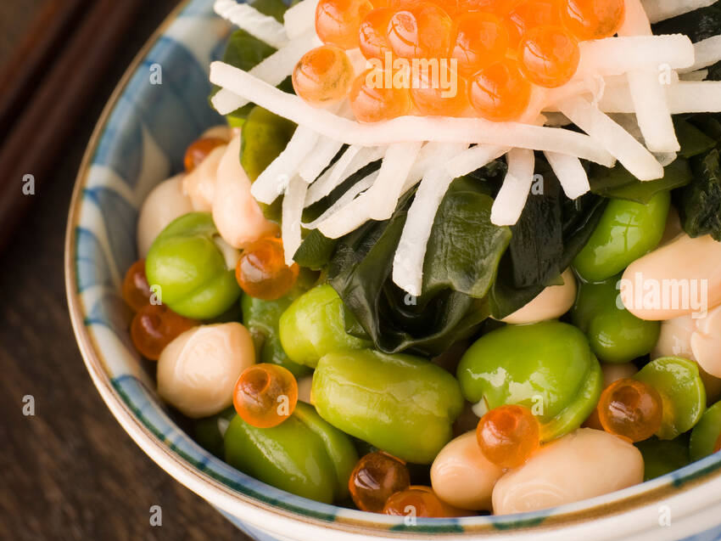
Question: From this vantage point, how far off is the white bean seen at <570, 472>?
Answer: roughly 19.4 cm

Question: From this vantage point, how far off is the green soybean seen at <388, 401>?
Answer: roughly 20.3 cm

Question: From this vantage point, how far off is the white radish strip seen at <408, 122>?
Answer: roughly 20.2 cm

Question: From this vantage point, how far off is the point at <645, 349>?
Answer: roughly 20.8 cm

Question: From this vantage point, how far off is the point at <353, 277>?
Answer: roughly 20.7 cm

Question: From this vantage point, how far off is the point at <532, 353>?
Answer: roughly 20.3 cm

